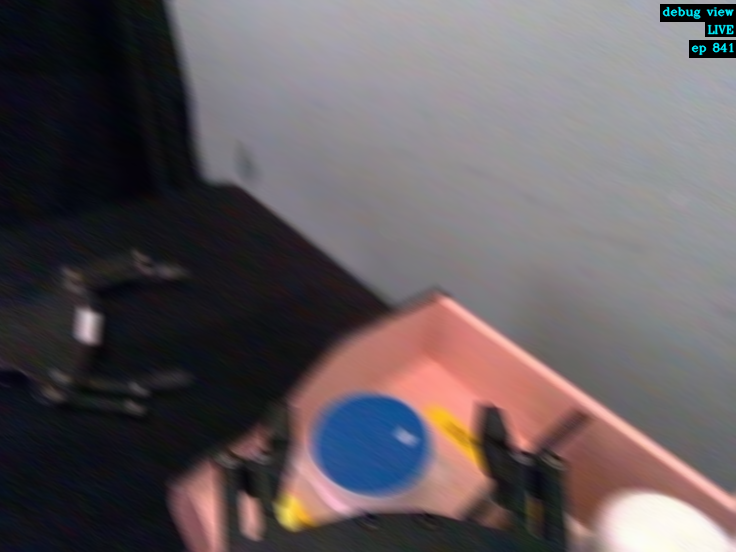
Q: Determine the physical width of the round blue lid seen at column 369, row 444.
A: 5.2 centimetres
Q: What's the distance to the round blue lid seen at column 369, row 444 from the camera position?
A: 20.2 centimetres
